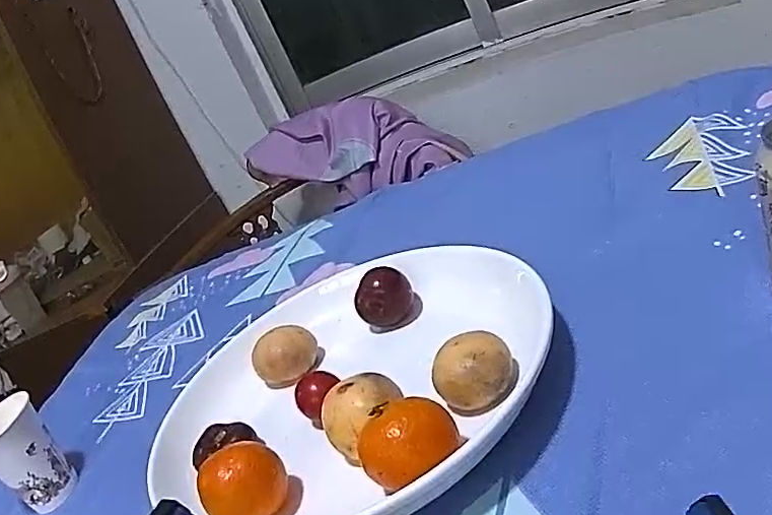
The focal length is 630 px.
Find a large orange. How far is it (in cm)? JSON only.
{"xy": [408, 434], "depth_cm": 26.7}
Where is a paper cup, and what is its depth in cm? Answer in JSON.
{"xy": [13, 443], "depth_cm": 39.4}
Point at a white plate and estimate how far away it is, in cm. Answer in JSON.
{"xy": [465, 286], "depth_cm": 40.8}
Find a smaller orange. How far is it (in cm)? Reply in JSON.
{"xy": [238, 479], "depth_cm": 28.7}
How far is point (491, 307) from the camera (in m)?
0.38
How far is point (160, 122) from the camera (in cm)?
140.6
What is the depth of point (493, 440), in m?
0.27
